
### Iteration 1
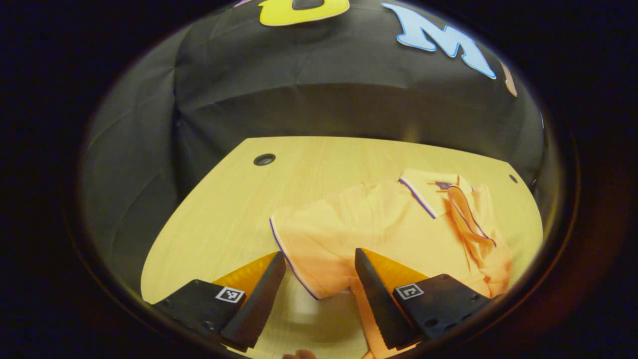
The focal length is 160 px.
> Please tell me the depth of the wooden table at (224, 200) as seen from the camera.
About 26.3 cm from the camera.
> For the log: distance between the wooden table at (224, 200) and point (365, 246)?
About 25.7 cm.
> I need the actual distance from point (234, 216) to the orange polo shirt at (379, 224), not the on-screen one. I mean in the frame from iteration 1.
My estimate is 22.8 cm.

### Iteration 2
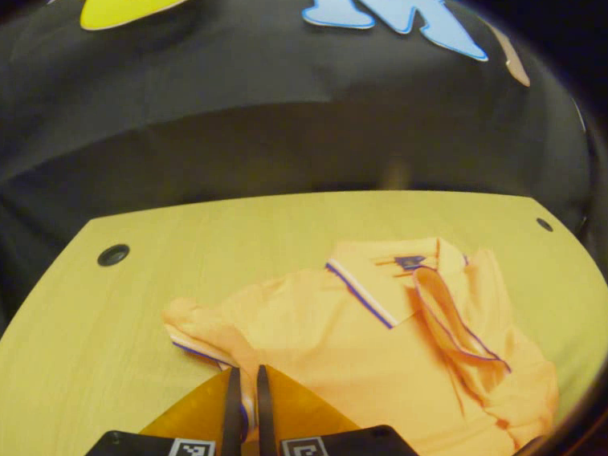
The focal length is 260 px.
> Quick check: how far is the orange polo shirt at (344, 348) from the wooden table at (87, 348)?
Roughly 25.8 cm.
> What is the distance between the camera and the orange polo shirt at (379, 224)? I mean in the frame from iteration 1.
About 21.2 cm from the camera.
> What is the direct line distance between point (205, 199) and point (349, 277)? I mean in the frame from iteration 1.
That's roughly 29.9 cm.
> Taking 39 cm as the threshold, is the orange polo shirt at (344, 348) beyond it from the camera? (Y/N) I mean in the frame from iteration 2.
N
